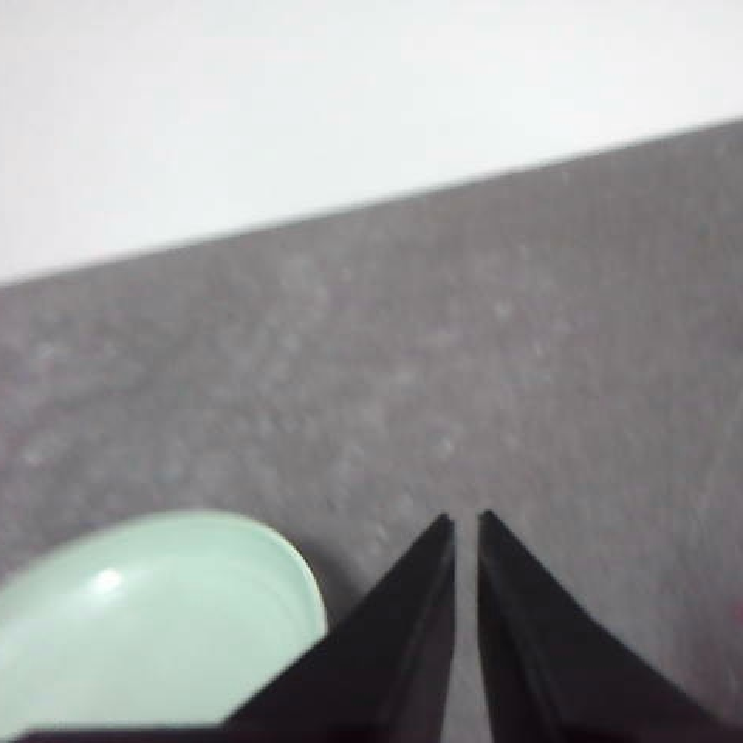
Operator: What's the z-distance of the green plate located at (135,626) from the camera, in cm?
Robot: Close to 31.4 cm.
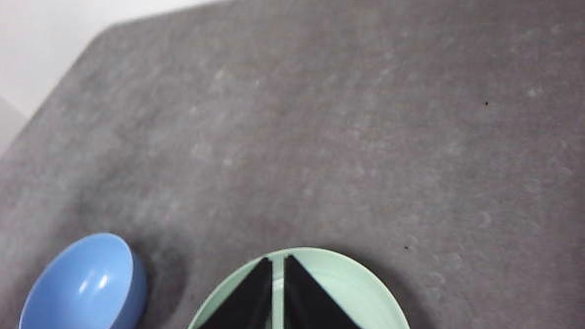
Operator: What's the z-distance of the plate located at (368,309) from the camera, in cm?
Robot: Close to 34.9 cm.
